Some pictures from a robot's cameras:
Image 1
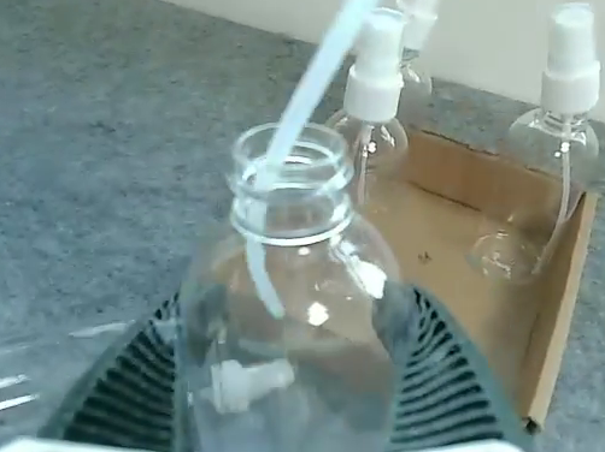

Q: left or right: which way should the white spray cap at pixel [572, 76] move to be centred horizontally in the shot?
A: Left
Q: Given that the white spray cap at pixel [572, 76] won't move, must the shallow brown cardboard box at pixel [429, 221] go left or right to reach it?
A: Right
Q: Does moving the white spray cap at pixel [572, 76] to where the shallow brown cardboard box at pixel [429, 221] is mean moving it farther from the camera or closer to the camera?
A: Farther
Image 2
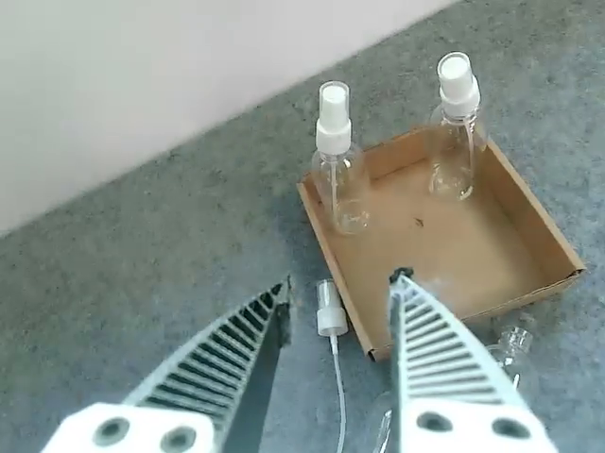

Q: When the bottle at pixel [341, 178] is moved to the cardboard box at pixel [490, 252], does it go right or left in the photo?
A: Right
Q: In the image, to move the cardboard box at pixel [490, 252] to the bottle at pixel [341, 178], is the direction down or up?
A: Up
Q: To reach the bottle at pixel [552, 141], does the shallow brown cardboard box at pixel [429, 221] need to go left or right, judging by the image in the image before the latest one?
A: Right
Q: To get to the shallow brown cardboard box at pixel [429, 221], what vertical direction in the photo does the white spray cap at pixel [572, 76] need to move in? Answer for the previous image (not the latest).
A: Down
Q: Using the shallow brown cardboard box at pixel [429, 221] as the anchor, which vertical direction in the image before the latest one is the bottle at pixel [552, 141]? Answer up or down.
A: Up
